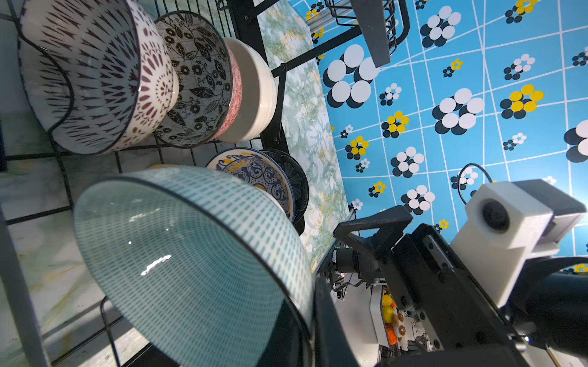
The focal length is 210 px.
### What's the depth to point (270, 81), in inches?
9.6 in

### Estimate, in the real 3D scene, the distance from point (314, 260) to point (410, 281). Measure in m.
0.334 m

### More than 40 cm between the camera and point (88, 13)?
No

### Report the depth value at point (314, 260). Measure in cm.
51.4 cm

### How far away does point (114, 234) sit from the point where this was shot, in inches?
4.1 in

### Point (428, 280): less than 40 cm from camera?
Yes

